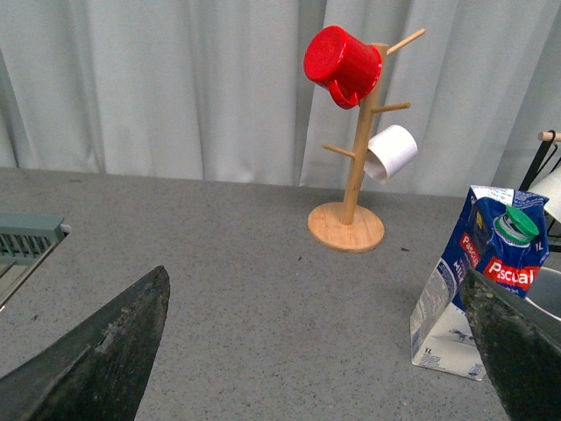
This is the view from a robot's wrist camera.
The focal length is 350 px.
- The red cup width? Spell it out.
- Ninety-one millimetres
